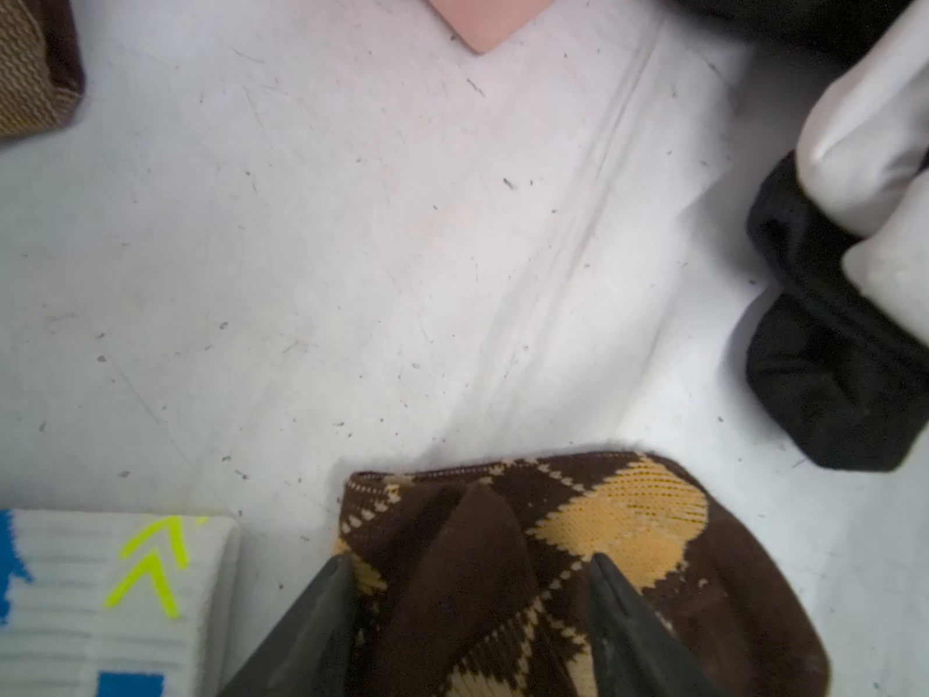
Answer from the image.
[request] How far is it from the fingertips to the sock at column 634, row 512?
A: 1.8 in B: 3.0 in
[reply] A
